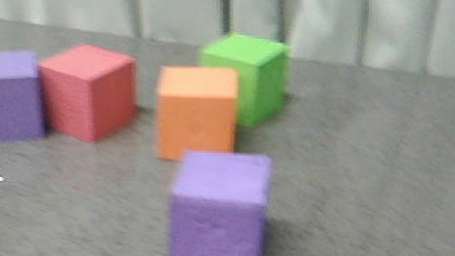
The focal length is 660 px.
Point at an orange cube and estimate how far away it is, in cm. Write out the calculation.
Pixel: (196, 119)
Opposite edges: (157, 113), (235, 113)
Apparent size = 235 - 157 = 78 px
Real size ≈ 6.2 cm
Depth = focal length × real size / apparent size = 660 × 6.2 / 78 = 52.5 cm
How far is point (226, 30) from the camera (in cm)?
76.9
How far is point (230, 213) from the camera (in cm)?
40.0
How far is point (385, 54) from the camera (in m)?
0.719
